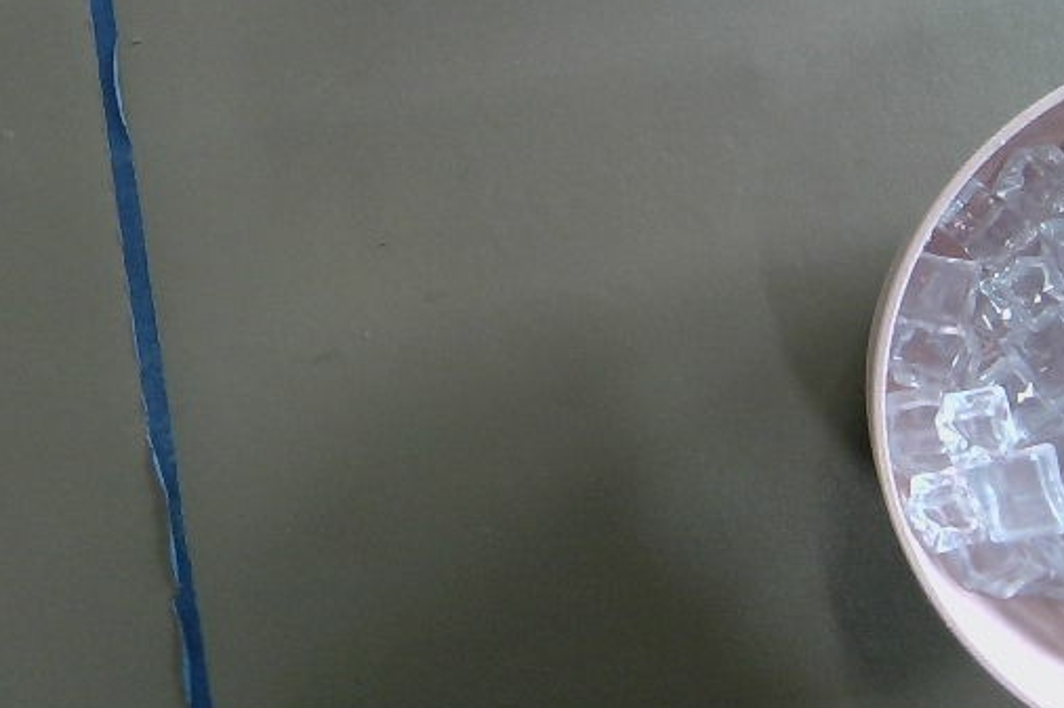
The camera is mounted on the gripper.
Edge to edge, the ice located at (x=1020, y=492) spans 2.6 cm.
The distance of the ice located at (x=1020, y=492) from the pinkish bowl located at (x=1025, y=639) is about 4.8 cm.
